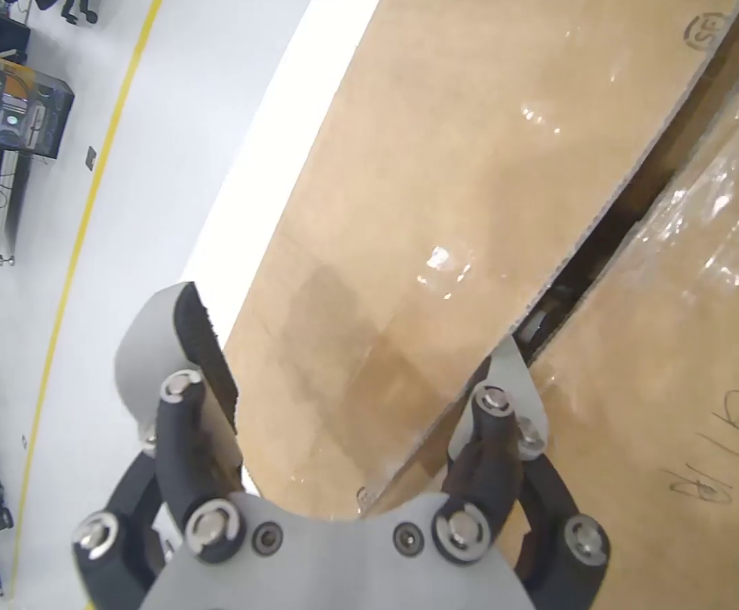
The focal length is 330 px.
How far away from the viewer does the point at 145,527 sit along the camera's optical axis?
0.069 meters

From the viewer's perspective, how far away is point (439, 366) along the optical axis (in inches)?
4.66

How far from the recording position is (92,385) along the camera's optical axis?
1903mm

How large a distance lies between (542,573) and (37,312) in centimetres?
340.0

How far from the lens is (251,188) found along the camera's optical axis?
0.378 metres

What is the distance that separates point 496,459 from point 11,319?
4.034m

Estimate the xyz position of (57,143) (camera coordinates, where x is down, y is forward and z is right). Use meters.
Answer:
(-1.111, 1.988, -2.128)

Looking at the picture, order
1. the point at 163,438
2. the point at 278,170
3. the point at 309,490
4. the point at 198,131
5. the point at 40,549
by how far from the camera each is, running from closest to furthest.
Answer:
the point at 163,438 → the point at 309,490 → the point at 278,170 → the point at 198,131 → the point at 40,549

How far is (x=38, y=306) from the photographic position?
2.237 meters

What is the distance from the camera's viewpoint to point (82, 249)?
1.876 meters

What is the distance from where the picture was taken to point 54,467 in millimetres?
2286

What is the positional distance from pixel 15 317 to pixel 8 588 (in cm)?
341.4

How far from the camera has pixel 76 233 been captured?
189.3 centimetres

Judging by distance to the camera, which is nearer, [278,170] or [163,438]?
[163,438]

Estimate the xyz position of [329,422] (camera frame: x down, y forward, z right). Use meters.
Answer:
(0.055, 0.154, -0.019)

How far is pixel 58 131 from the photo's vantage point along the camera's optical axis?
6.412ft

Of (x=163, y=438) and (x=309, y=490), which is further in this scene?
(x=309, y=490)

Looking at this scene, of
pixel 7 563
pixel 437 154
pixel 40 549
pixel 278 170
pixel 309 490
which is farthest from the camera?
pixel 7 563

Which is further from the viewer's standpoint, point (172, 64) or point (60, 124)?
point (60, 124)

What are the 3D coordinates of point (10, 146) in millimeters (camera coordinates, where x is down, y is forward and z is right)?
(-1049, 1842, -2365)

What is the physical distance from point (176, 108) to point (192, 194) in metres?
0.426

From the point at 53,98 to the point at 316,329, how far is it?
2954mm

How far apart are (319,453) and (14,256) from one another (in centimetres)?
376.8
